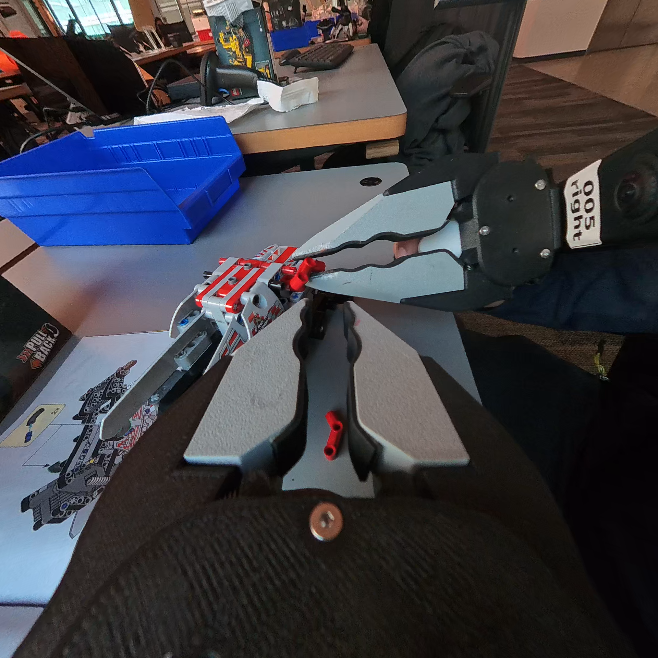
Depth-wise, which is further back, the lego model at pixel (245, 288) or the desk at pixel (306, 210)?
The farther one is the desk.
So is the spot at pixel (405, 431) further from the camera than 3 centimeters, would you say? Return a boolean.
True
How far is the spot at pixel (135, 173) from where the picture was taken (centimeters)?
30.2 centimeters from the camera.
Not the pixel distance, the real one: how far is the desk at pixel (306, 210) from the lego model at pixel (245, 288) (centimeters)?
Just about 29.9 centimeters.
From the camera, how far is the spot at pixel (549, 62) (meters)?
3.954 meters.
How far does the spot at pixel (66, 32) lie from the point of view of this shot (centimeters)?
The spot at pixel (66, 32) sits about 424.8 centimeters away.
